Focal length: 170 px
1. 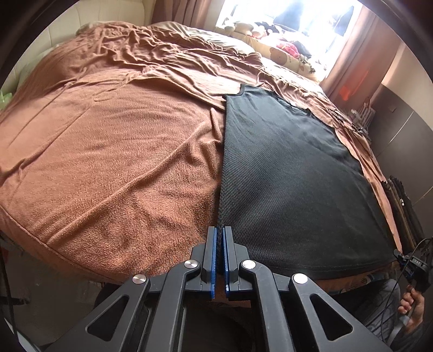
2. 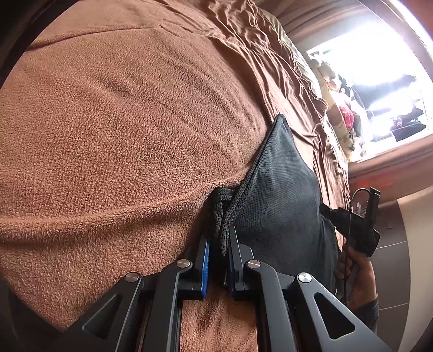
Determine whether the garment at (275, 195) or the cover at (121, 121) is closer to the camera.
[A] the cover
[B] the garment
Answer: [A]
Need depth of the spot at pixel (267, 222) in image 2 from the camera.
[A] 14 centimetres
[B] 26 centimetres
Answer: [A]
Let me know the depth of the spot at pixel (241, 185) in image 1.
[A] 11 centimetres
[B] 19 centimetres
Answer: [B]
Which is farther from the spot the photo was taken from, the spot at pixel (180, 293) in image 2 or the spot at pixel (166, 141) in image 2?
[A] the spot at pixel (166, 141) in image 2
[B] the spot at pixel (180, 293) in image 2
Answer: [A]
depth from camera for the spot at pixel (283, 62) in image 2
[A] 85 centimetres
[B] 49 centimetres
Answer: [B]
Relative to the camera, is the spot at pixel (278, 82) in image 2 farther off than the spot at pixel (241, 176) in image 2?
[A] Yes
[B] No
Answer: [A]
